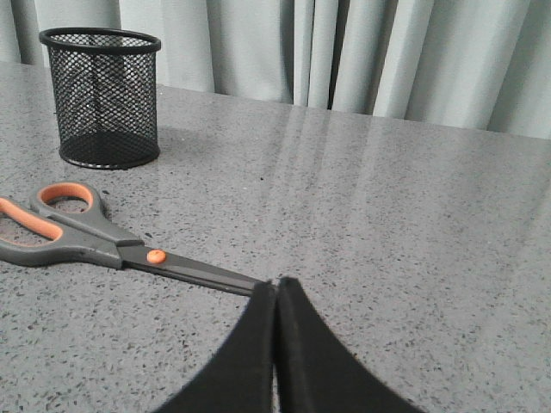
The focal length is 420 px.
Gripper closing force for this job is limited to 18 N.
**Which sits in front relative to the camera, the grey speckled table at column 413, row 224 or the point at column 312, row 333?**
the point at column 312, row 333

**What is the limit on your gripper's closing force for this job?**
18 N

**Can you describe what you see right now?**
A pair of scissors with grey and orange handles and an empty-looking black mesh holder are on a grey speckled surface, with pale vertical panels or folds behind and my dark gripper at the bottom.

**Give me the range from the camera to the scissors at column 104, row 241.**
roughly 24.3 centimeters

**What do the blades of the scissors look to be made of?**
Metal

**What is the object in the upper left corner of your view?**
A black mesh cup

